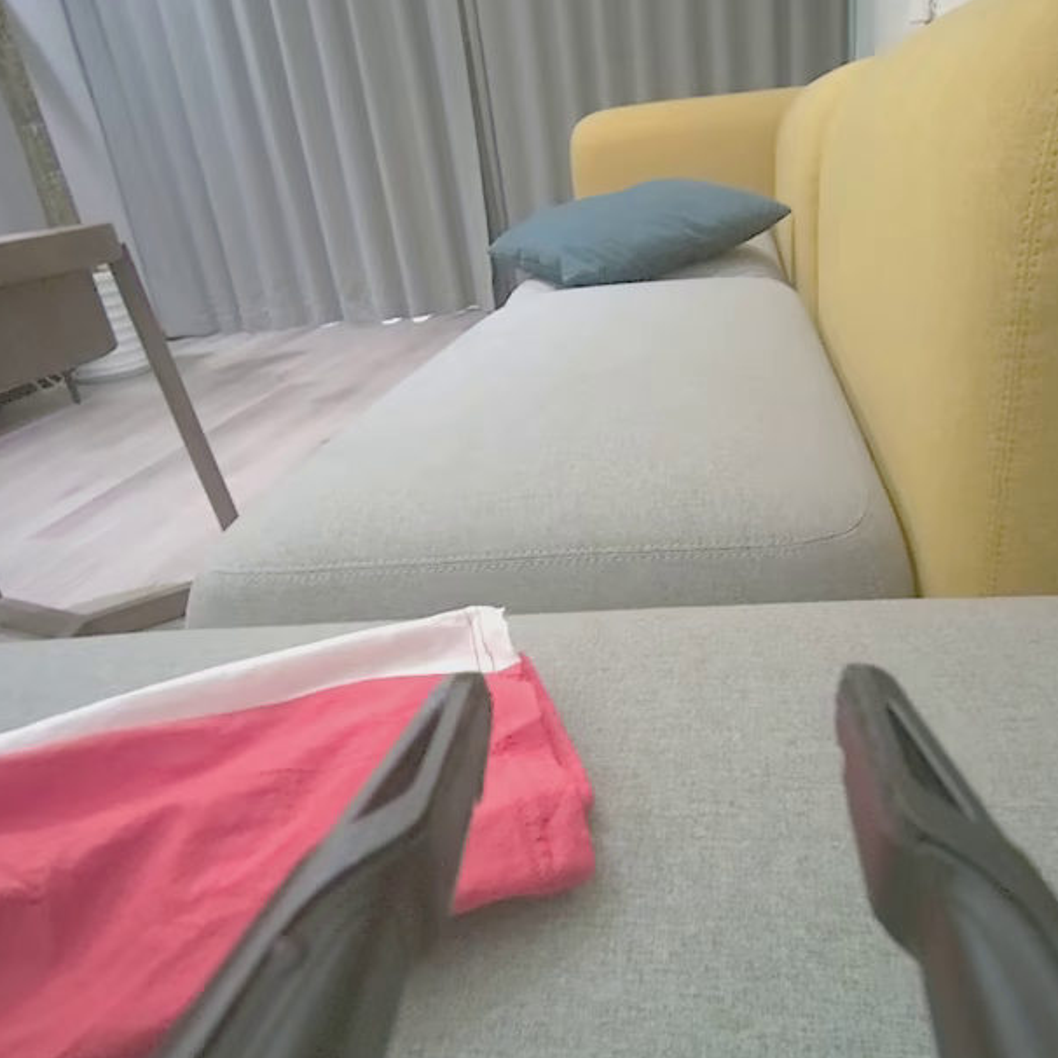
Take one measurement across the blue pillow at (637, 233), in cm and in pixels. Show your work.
True span ≈ 50.9 cm
Edges: (515, 266), (768, 199)
Apparent span = √((768 − 515)² + (266 − 199)²) = 262 px
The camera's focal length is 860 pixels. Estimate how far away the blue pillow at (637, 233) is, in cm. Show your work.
Depth = focal length × true span ÷ apparent span = 860 × 50.9 ÷ 262 = 167.1 cm
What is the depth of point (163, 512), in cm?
179.5
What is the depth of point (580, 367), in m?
0.957
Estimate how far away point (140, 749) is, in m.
0.283
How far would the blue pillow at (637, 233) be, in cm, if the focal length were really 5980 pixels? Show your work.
Depth = focal length × true span ÷ apparent span = 5980 × 50.9 ÷ 262 = 1161.8 cm
